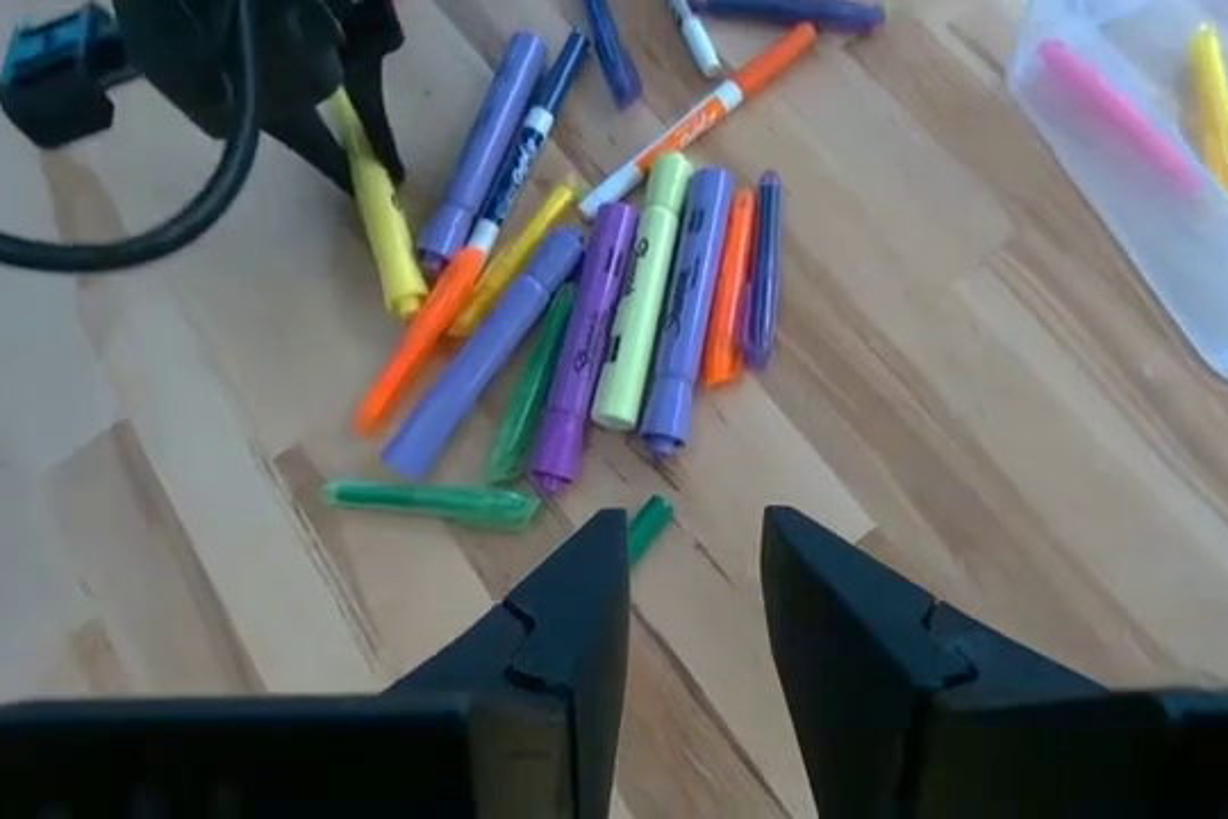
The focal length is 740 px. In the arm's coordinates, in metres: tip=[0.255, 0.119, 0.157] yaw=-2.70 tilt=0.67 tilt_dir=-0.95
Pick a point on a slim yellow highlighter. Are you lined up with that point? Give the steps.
Slim yellow highlighter: pixel (1222, 137)
Where the gripper would land if lowered straight down: (724, 598)
Gap right in the picture ≈ 0.208 m
Gap up in the picture ≈ 0.182 m
Picture right, in the arm's axes = (cos(yaw), sin(yaw)) = (cos(-2.70), sin(-2.70)) = (-0.904, -0.427)
Picture up, in the arm's axes = (-sin(yaw), cos(yaw)) = (0.427, -0.904)
Move = gap right * picture right + gap up * picture up = 0.208 * (-0.904, -0.427) + 0.182 * (0.427, -0.904) = (-0.110, -0.253) m
New position = tip + move = (0.255, 0.119) + (-0.110, -0.253) = (0.145, -0.134) m
Length of the move = sqrt((-0.110)^2 + (-0.253)^2) = 0.276 m
Lined up (within 0.02 m)? 0.276 >= 0.02, so no
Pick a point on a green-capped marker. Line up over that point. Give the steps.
Green-capped marker: pixel (510, 456)
Where the gripper would land if lowered straight down: (724, 598)
Gap right in the picture ≈ -0.081 m
Gap up in the picture ≈ 0.054 m
Picture right, in the arm's axes = (cos(yaw), sin(yaw)) = (cos(-2.70), sin(-2.70)) = (-0.904, -0.427)
Picture up, in the arm's axes = (-sin(yaw), cos(yaw)) = (0.427, -0.904)
Move = gap right * picture right + gap up * picture up = -0.081 * (-0.904, -0.427) + 0.054 * (0.427, -0.904) = (0.096, -0.014) m
New position = tip + move = (0.255, 0.119) + (0.096, -0.014) = (0.351, 0.105) m
Length of the move = sqrt(0.096^2 + (-0.014)^2) = 0.097 m
Lined up to begin with (within 0.02 m)? 0.097 >= 0.02, so no
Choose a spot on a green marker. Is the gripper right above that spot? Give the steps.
Green marker: pixel (635, 319)
Where the gripper would land if lowered straight down: (724, 598)
Gap right in the picture ≈ -0.031 m
Gap up in the picture ≈ 0.105 m
Picture right, in the arm's axes = (cos(yaw), sin(yaw)) = (cos(-2.70), sin(-2.70)) = (-0.904, -0.427)
Picture up, in the arm's axes = (-sin(yaw), cos(yaw)) = (0.427, -0.904)
Move = gap right * picture right + gap up * picture up = -0.031 * (-0.904, -0.427) + 0.105 * (0.427, -0.904) = (0.073, -0.082) m
New position = tip + move = (0.255, 0.119) + (0.073, -0.082) = (0.328, 0.037) m
Length of the move = sqrt(0.073^2 + (-0.082)^2) = 0.110 m
Lined up (within 0.02 m)? 0.110 >= 0.02, so no
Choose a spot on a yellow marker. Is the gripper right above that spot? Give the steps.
Yellow marker: pixel (510, 260)
Where the gripper would land if lowered straight down: (724, 598)
Gap right in the picture ≈ -0.084 m
Gap up in the picture ≈ 0.136 m
Picture right, in the arm's axes = (cos(yaw), sin(yaw)) = (cos(-2.70), sin(-2.70)) = (-0.904, -0.427)
Picture up, in the arm's axes = (-sin(yaw), cos(yaw)) = (0.427, -0.904)
Move = gap right * picture right + gap up * picture up = -0.084 * (-0.904, -0.427) + 0.136 * (0.427, -0.904) = (0.134, -0.087) m
New position = tip + move = (0.255, 0.119) + (0.134, -0.087) = (0.389, 0.032) m
Length of the move = sqrt(0.134^2 + (-0.087)^2) = 0.160 m
Lined up (within 0.02 m)? 0.160 >= 0.02, so no
